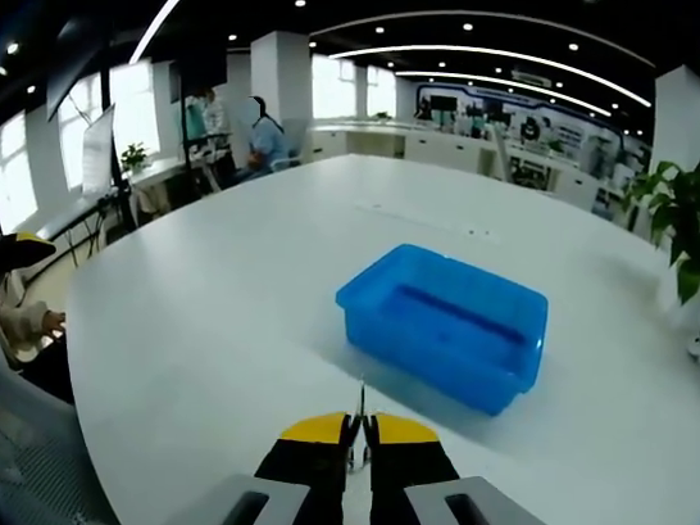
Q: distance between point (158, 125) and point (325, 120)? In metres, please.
Straight line: 2.94 metres.

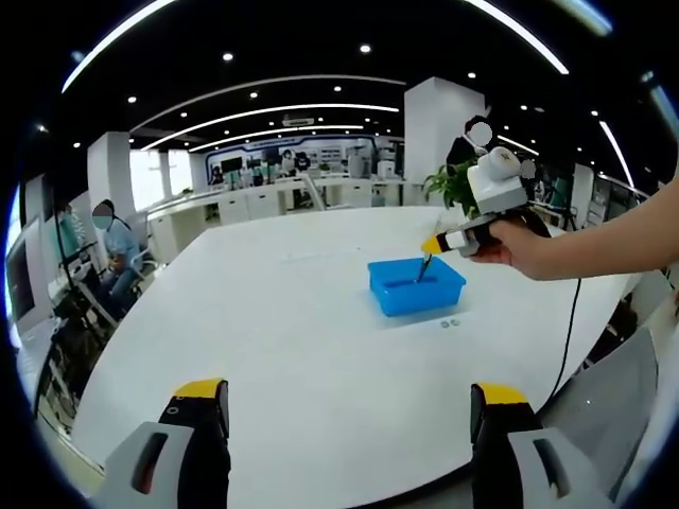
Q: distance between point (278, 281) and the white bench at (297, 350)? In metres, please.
Straight line: 0.22 metres.

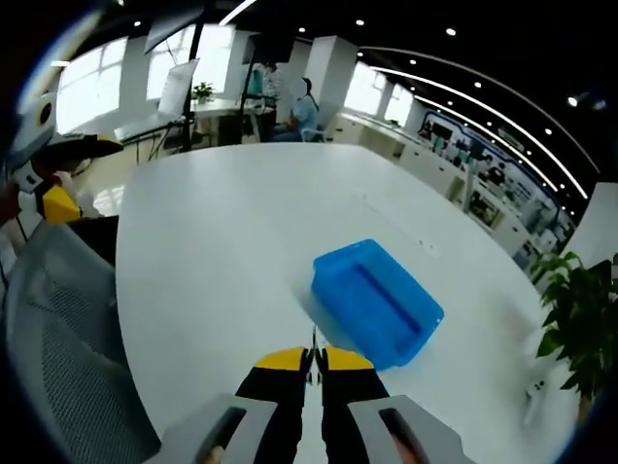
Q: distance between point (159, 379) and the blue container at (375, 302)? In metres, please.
Straight line: 0.31 metres.

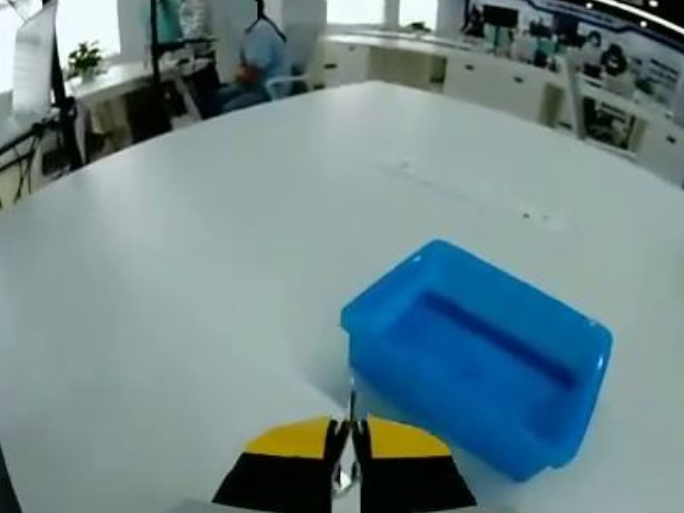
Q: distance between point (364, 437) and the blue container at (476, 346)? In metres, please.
Straight line: 0.21 metres.

